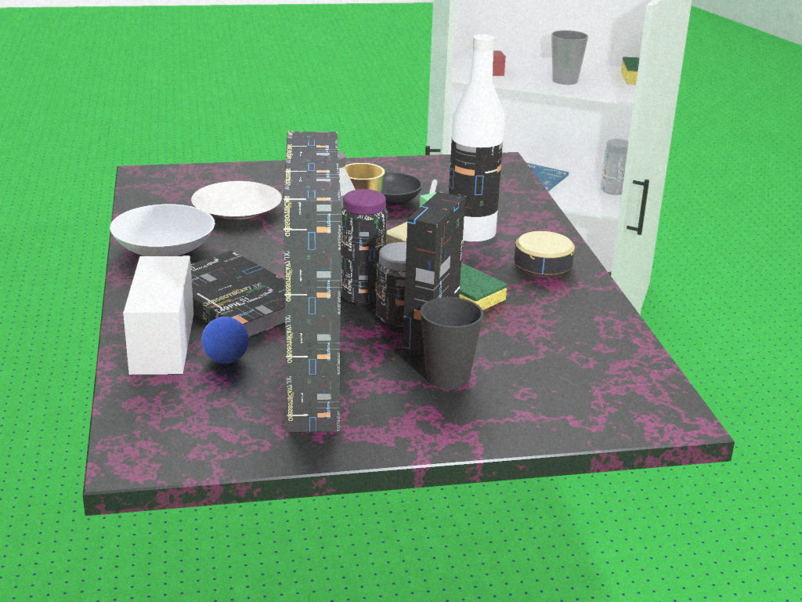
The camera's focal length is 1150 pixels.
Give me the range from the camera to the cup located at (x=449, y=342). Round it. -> roughly 1.3 m
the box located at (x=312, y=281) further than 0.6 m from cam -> yes
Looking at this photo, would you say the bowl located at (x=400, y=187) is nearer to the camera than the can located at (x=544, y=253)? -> no
